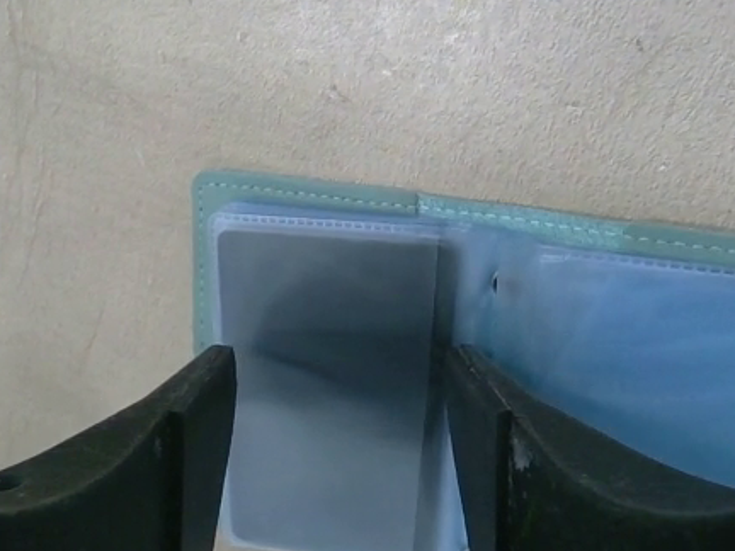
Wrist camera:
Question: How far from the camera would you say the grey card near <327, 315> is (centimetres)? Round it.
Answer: 15 centimetres

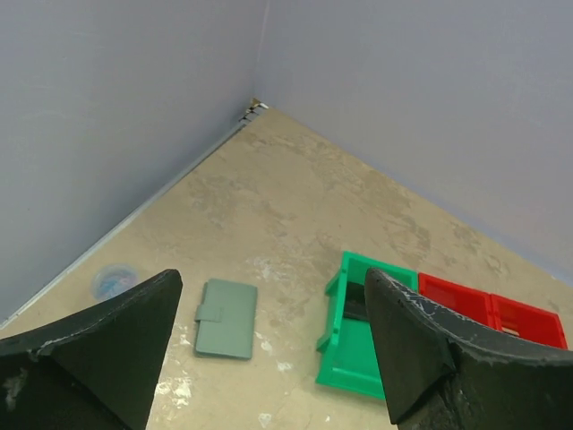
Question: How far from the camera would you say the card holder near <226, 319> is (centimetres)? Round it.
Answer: 49 centimetres

